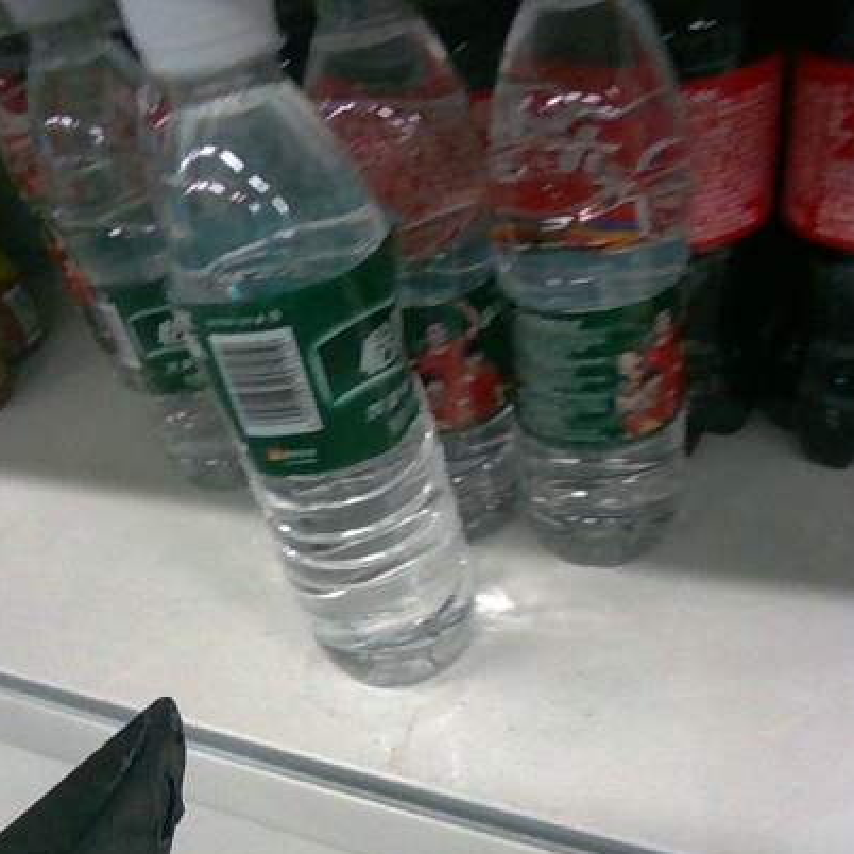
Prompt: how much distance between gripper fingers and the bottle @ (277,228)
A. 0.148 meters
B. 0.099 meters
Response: A

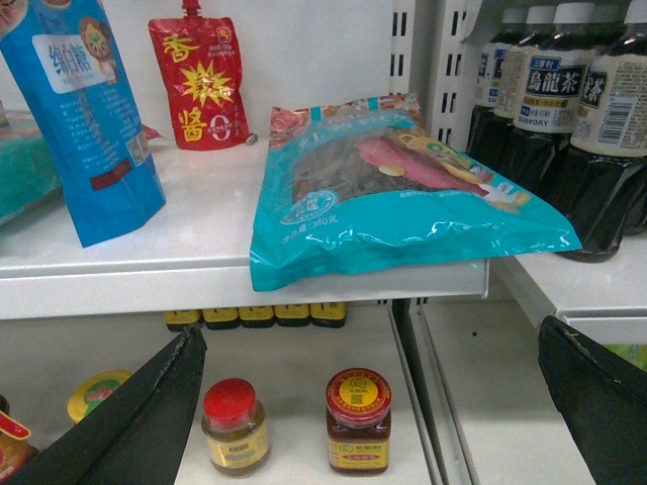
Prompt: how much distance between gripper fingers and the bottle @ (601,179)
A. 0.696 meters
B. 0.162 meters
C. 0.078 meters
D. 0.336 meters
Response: D

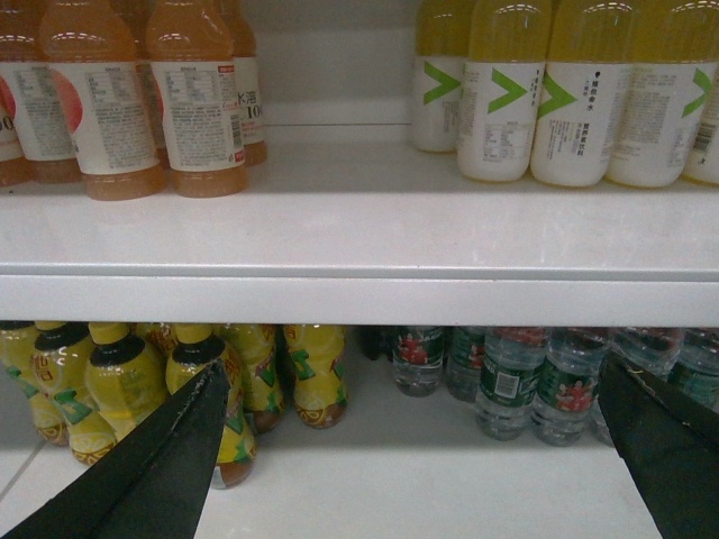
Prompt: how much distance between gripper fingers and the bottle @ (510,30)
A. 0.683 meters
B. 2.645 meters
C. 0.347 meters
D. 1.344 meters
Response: C

